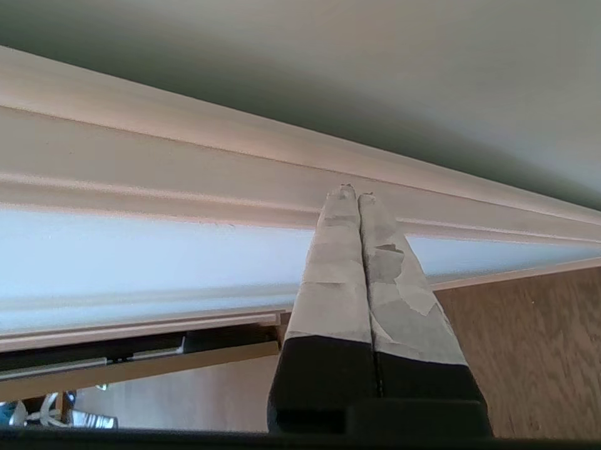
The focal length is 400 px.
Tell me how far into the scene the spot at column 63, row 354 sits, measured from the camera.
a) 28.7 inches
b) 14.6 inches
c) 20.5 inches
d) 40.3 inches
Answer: d
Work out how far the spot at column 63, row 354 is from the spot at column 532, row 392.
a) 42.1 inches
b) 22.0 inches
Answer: a
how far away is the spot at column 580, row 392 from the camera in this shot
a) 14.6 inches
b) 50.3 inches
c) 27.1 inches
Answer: c
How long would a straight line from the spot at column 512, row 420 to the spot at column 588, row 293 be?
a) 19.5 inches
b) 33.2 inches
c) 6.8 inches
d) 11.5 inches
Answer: d
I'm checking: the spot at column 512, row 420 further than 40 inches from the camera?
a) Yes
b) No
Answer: b
